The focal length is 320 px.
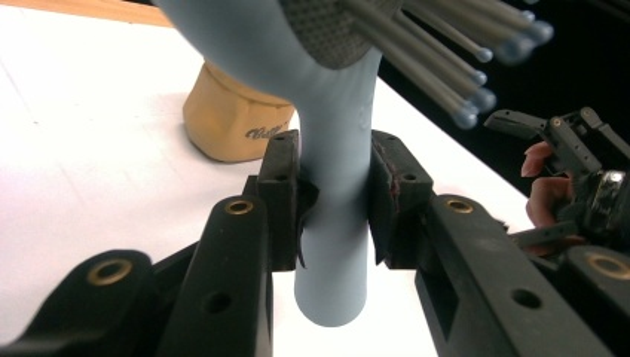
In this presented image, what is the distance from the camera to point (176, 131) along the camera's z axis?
0.25 metres

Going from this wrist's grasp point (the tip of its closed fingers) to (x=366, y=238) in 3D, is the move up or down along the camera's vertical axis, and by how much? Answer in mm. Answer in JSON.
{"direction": "down", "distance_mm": 25}

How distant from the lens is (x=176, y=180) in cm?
21.8

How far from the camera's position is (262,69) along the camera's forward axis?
66mm

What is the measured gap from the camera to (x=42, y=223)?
160 mm

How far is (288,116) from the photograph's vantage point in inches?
10.18

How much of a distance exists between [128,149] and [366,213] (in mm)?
186

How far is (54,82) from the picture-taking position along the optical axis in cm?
23.2

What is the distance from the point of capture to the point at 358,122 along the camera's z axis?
0.286 ft

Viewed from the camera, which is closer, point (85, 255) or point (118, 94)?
point (85, 255)

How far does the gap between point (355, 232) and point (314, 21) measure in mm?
66

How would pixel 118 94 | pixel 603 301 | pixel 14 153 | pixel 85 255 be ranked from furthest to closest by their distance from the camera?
pixel 118 94 > pixel 14 153 > pixel 85 255 > pixel 603 301

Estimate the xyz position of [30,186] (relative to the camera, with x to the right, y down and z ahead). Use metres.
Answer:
(-0.152, 0.004, 0.171)

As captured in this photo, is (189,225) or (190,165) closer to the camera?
(189,225)

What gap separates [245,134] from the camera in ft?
0.77

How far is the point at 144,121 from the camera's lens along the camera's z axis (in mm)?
245

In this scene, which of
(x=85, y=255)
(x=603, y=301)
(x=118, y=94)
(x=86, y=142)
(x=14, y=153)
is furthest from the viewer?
(x=118, y=94)

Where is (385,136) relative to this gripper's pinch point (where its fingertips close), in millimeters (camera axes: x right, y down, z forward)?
(20, -10, 5)

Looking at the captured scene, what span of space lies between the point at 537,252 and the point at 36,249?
0.31 metres

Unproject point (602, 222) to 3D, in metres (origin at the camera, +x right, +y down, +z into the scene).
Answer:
(0.202, 0.030, 0.226)

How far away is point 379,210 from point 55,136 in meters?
0.21

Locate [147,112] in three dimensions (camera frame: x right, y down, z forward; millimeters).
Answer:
(-133, -53, 254)

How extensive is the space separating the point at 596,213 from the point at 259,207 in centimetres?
26.1

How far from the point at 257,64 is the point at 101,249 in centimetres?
15.1

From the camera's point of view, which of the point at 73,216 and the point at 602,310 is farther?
the point at 73,216

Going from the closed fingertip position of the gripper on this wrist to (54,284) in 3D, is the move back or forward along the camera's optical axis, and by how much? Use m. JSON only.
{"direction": "forward", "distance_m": 0.036}

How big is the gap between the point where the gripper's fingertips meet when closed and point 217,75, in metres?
0.14
